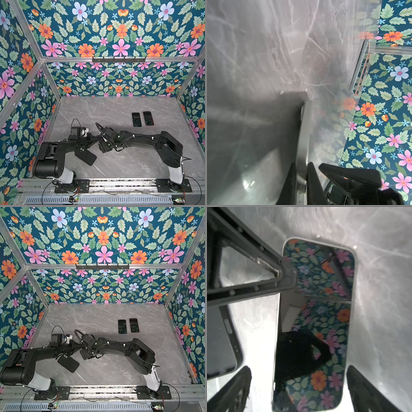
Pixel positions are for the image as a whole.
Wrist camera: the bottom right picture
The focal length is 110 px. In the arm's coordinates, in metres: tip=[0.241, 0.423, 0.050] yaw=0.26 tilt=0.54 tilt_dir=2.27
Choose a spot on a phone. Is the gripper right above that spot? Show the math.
Phone: at (321, 317)
Going straight down, the gripper lands at: (303, 356)
Offset right in the picture ≈ 0.019 m
Offset up in the picture ≈ 0.040 m
Picture right, in the arm's axes = (cos(yaw), sin(yaw)) = (cos(0.26), sin(0.26)) = (0.966, 0.257)
Picture up, in the arm's axes = (-sin(yaw), cos(yaw)) = (-0.257, 0.966)
Move = offset right × picture right + offset up × picture up = 0.019 × (0.966, 0.257) + 0.040 × (-0.257, 0.966) = (0.008, 0.044) m
Goal = tip + move = (0.241, 0.423) + (0.008, 0.044) = (0.249, 0.467) m
Length of the move = √(0.008² + 0.044²) = 0.045 m
Lined up (within 0.02 m)? 0.045 ≥ 0.02, so no
